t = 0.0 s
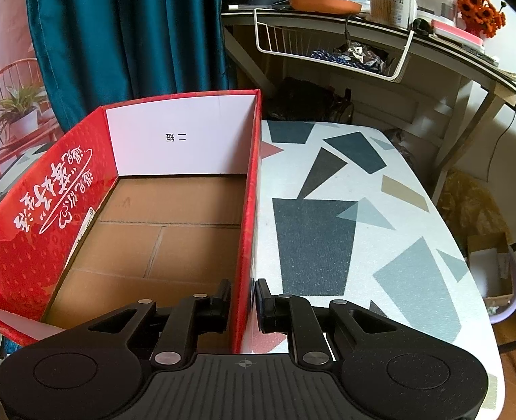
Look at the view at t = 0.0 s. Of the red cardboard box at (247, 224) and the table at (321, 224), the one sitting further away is the table.
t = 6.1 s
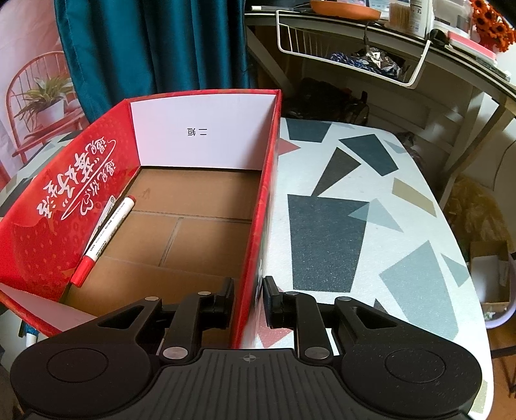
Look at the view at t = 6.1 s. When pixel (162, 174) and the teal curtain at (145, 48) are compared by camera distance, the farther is the teal curtain at (145, 48).
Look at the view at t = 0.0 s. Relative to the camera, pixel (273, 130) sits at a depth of 20.9 inches.
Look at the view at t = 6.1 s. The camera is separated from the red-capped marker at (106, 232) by 9.6 inches.
